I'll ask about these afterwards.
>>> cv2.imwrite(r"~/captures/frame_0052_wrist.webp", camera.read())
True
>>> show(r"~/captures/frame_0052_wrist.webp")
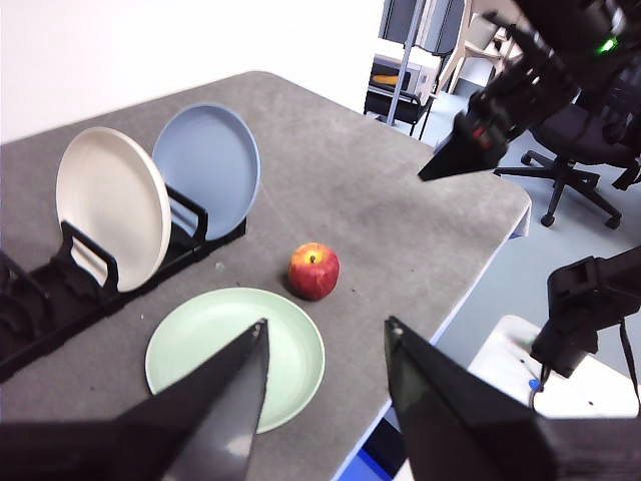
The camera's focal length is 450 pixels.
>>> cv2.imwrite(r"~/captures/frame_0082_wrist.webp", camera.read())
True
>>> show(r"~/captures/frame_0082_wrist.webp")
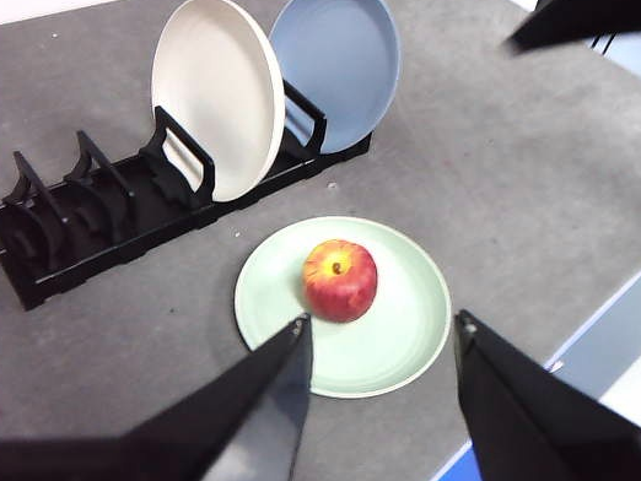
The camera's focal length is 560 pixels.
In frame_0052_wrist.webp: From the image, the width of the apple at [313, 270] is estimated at 0.069 metres.
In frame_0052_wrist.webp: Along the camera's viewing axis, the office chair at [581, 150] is 2.196 metres out.
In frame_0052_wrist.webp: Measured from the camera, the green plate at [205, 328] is 0.571 metres away.
